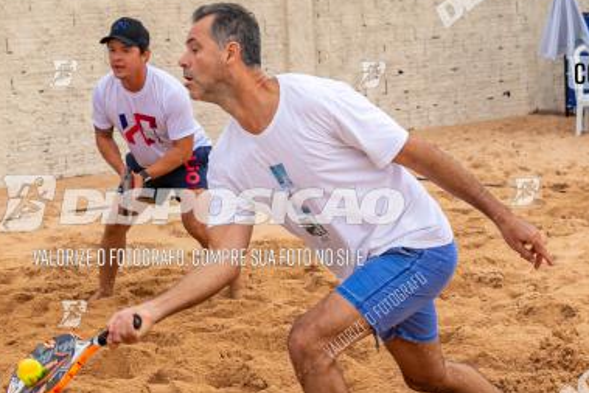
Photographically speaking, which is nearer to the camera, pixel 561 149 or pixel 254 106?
pixel 254 106

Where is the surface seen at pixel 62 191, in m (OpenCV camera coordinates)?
(-2.18, -0.04, 11.86)

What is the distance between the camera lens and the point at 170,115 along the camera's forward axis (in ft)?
24.7

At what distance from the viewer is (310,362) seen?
4.55m

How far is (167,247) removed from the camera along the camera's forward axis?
9.28 metres

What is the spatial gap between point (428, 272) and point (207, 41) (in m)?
1.18

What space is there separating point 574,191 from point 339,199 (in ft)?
20.5

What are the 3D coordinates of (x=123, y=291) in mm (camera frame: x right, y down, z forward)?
(-1083, 600, 7990)

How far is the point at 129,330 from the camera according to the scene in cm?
413

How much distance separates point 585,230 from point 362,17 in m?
6.24

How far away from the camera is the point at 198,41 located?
459 cm

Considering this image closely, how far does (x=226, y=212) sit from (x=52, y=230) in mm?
5392

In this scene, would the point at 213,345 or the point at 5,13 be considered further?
the point at 5,13

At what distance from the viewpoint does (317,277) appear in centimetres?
809

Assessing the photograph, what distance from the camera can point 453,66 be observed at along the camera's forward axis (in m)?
15.7

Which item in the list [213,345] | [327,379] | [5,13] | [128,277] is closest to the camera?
[327,379]

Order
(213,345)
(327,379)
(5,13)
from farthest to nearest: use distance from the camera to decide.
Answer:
(5,13), (213,345), (327,379)

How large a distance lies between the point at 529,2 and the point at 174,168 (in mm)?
9768

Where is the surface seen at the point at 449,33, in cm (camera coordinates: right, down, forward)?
(188, -198, 1563)

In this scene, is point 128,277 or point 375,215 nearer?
point 375,215

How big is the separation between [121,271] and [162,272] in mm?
283

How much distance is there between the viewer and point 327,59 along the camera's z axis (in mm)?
14499

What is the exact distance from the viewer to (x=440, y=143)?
14367mm
